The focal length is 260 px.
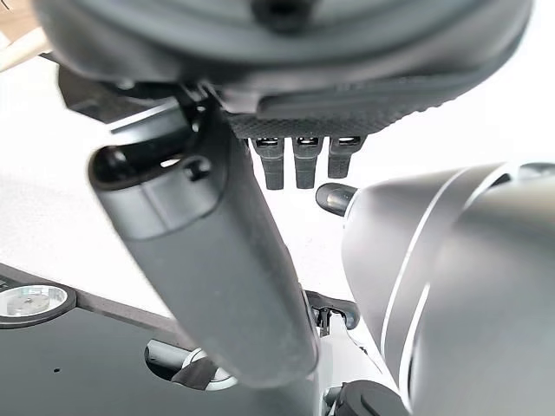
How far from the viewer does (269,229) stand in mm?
69

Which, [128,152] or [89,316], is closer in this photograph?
[128,152]

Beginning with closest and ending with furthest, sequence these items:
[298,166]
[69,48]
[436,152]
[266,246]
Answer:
[69,48] < [266,246] < [298,166] < [436,152]

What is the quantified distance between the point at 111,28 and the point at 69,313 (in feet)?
2.559

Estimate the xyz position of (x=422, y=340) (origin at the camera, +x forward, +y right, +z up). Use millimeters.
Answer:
(64, 36, -31)

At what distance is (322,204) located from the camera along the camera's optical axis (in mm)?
557

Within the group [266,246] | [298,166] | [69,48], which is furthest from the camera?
[298,166]

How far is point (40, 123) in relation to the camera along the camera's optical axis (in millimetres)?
632

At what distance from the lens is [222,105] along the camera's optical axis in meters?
0.061

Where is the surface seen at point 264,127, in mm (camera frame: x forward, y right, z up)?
(81, -4, 27)

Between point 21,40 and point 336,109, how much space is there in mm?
290

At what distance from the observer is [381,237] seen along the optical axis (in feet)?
0.293

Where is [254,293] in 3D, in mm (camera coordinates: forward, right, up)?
(67, -6, -20)

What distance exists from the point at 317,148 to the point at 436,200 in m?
0.076

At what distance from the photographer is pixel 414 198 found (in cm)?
7.9

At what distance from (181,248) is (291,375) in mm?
56

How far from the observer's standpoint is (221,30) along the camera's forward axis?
0.042 meters

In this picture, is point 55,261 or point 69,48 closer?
point 69,48

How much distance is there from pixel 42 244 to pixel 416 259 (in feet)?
2.891

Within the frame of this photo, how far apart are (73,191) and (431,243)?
0.787 metres

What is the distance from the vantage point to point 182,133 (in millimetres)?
56

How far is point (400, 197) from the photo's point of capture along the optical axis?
8.5 cm

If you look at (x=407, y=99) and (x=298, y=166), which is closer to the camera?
(x=407, y=99)
